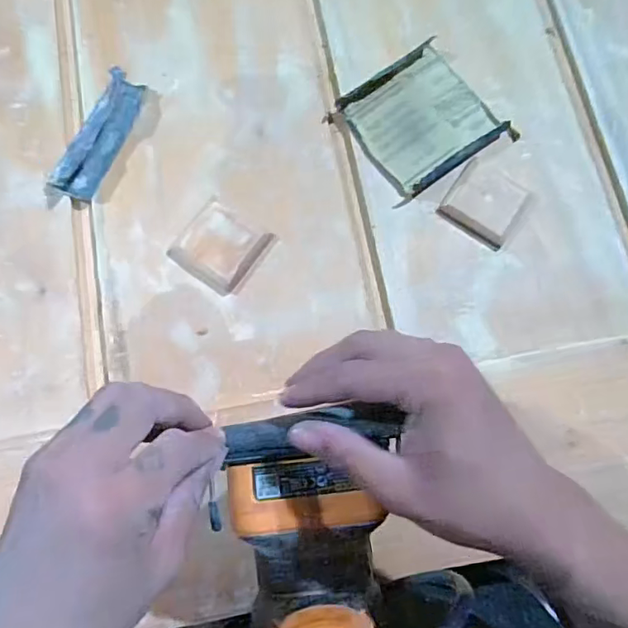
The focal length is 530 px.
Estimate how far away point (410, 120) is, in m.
0.441
